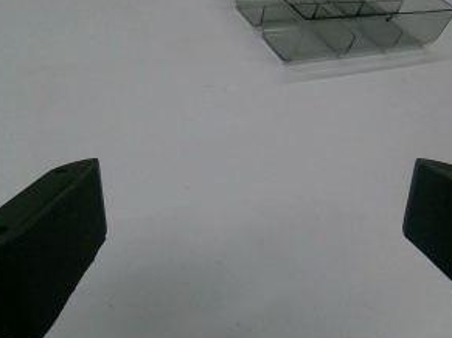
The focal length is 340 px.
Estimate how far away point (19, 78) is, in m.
0.227
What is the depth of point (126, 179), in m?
0.190
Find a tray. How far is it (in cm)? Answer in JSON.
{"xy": [337, 20], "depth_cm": 27.9}
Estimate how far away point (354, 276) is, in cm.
17.5
